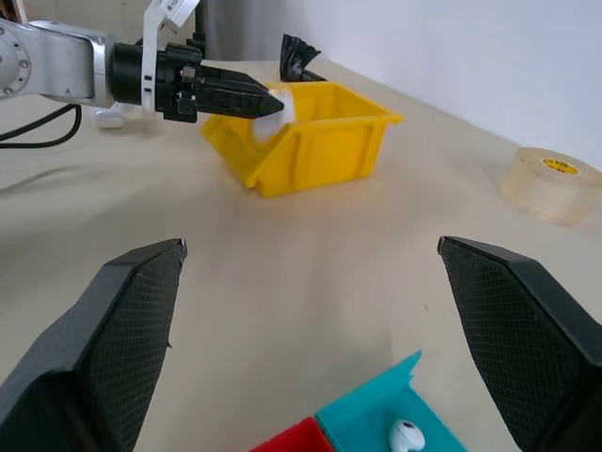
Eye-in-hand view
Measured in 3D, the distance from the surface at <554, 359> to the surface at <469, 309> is 2.7 cm.
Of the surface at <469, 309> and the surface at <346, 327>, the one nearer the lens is the surface at <469, 309>.
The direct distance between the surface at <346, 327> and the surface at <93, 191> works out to 26.5 cm.
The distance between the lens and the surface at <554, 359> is 6.1 cm.
